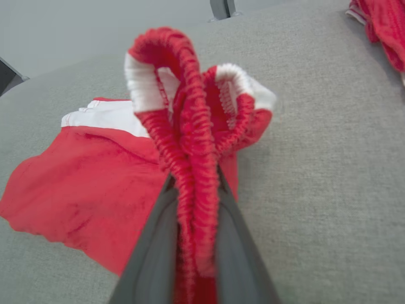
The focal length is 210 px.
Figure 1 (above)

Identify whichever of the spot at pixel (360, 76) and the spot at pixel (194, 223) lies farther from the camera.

The spot at pixel (360, 76).

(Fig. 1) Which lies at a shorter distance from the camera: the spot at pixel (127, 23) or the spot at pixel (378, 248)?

The spot at pixel (378, 248).

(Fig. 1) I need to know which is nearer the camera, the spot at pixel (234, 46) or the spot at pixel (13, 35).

The spot at pixel (234, 46).

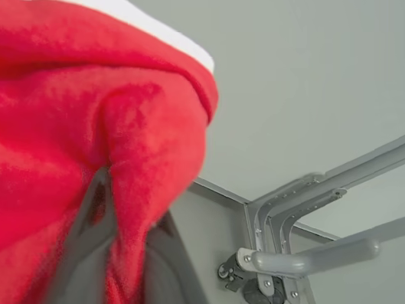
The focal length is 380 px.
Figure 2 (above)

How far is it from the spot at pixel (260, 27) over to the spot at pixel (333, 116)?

10.1 inches.

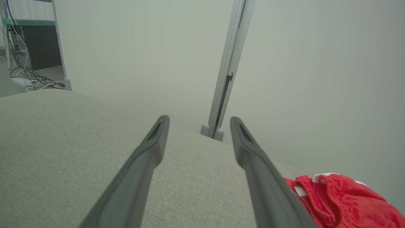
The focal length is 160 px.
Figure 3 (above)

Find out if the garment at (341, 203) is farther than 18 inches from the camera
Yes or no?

No.

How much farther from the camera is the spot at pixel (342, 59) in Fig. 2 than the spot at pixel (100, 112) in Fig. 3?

6.8 inches.

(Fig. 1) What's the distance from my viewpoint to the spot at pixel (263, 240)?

5.3 inches.

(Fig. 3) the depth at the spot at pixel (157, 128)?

3.7 inches.

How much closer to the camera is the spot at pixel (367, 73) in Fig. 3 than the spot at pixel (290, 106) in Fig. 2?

9.7 inches.

